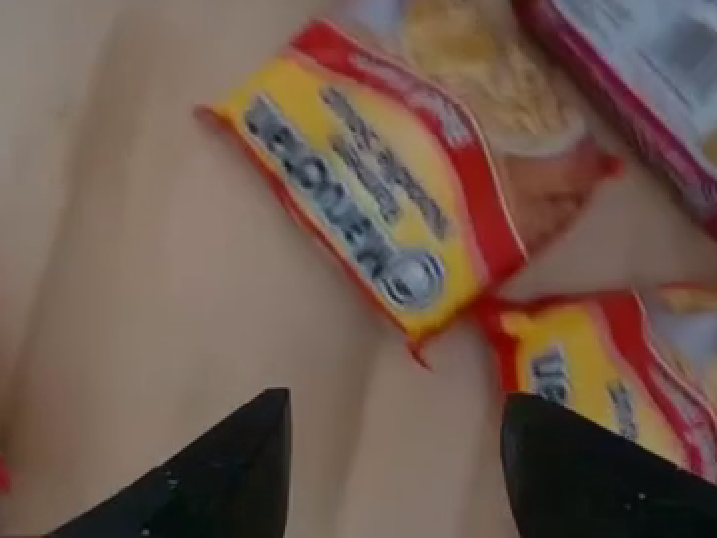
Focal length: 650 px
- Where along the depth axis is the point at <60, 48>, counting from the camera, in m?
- The depth is 0.271 m.
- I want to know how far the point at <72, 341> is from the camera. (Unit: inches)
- Looks like 10.1 in.
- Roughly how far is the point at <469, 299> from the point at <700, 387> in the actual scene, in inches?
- Just about 3.5 in.
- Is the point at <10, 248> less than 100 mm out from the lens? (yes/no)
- No.
